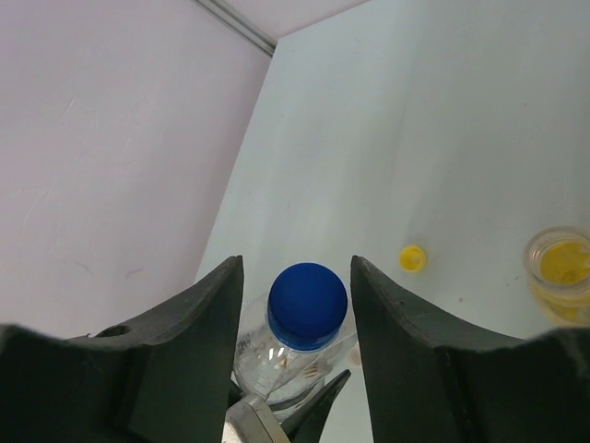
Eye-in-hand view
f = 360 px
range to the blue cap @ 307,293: 13 cm
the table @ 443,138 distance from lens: 44 cm
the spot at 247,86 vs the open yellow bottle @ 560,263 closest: the open yellow bottle @ 560,263
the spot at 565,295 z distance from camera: 13 cm
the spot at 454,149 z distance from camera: 42 cm
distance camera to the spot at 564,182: 33 cm
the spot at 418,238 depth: 43 cm
